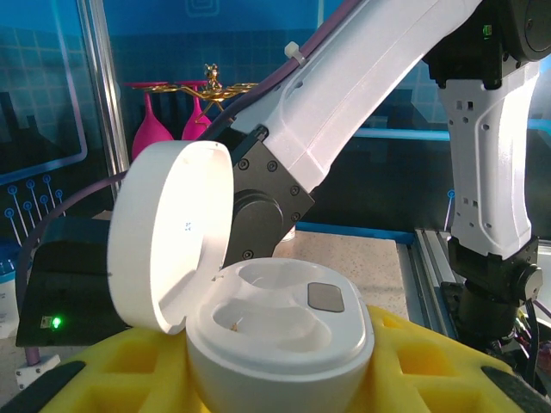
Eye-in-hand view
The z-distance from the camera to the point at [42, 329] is 0.164 meters.
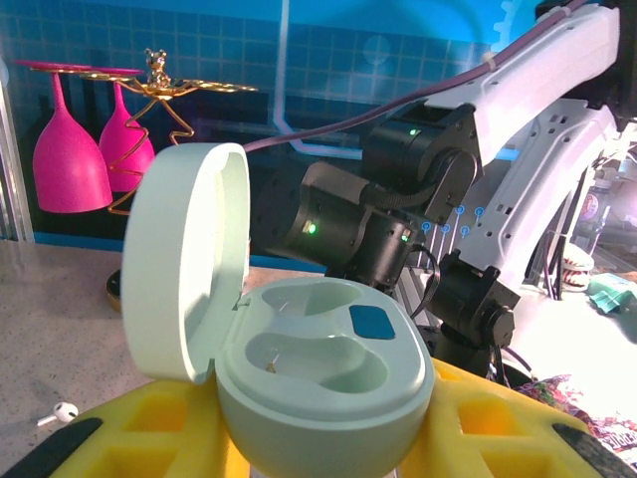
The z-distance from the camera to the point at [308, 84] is 0.649 meters.
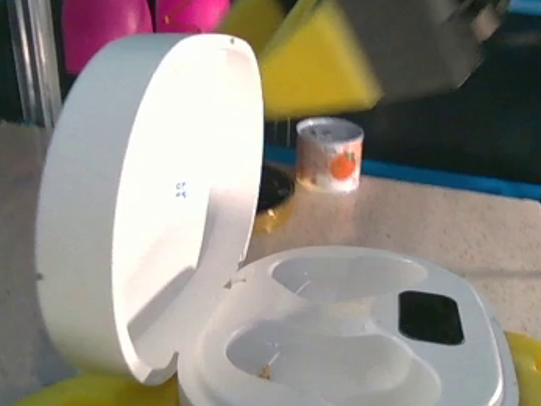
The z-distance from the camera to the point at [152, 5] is 0.764 meters.
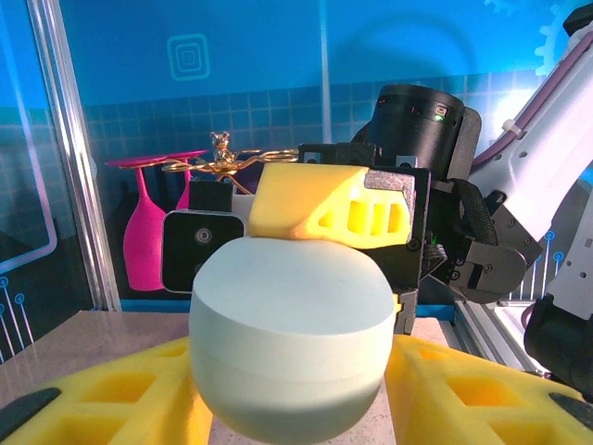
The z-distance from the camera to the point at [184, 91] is 0.664 meters.
